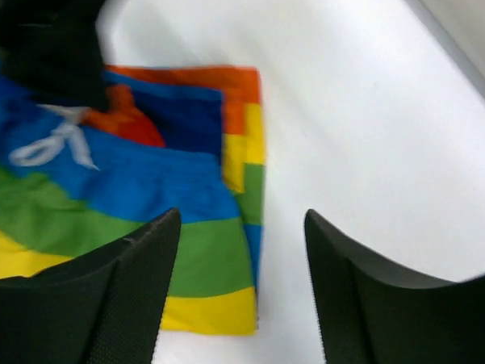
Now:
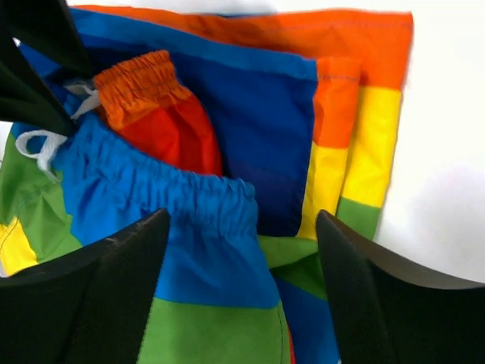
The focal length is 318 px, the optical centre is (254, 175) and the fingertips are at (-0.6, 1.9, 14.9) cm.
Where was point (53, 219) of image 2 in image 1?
[43, 212]
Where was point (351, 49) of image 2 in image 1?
[236, 84]
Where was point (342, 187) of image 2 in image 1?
[245, 157]
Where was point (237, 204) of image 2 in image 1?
[216, 166]
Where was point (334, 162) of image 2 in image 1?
[241, 143]
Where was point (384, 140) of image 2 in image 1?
[258, 129]
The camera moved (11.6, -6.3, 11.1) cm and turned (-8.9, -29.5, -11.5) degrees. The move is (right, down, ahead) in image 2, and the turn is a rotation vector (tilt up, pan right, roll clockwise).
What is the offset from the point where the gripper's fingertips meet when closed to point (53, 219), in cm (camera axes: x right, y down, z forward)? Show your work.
Match in image 1: (43, 212)
Lens distortion: small
With the camera's turn undone = (43, 212) rotated by (8.9, 29.5, 11.5) degrees = (233, 139)
Shift in x = 233 − 53 = 180 px
Pixels from centre = 233 − 254 = -21 px
Depth = (focal length × move right − pixels from centre × move ahead) ÷ shift = (318 × 11.6 − (-21) × 11.1) ÷ 180 = (3688.8 − (-233.1)) ÷ 180 = 3921.9 ÷ 180 = 21.8 cm
Right of the camera = (x − centre x) × depth ÷ focal length = (53 − 254) × 21.8 ÷ 318 = -13.8 cm
Down from the camera = (y − centre y) × depth ÷ focal length = (219 − 175) × 21.8 ÷ 318 = 3.0 cm
Offset = (right, down, depth) − fingertips = (-13.8, 3.0, 21.8) − (-0.6, 1.9, 14.9) = (-13.2, 1.1, 6.9) cm
Would closing now pinch that exact spot? no
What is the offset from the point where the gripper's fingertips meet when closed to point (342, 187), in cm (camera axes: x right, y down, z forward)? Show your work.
Match in image 1: (245, 157)
Lens distortion: small
With the camera's turn undone = (245, 157) rotated by (8.9, 29.5, 11.5) degrees = (434, 117)
Shift in x = 434 − 342 = 92 px
Pixels from centre = 434 − 254 = 180 px
Depth = (focal length × move right − pixels from centre × move ahead) ÷ shift = (318 × 11.6 − 180 × 11.1) ÷ 92 = (3688.8 − 1998) ÷ 92 = 1690.8 ÷ 92 = 18.4 cm
Right of the camera = (x − centre x) × depth ÷ focal length = (342 − 254) × 18.4 ÷ 318 = 5.1 cm
Down from the camera = (y − centre y) × depth ÷ focal length = (187 − 175) × 18.4 ÷ 318 = 0.7 cm
Offset = (right, down, depth) − fingertips = (5.1, 0.7, 18.4) − (-0.6, 1.9, 14.9) = (5.7, -1.2, 3.5) cm
Would closing now pinch that exact spot? no
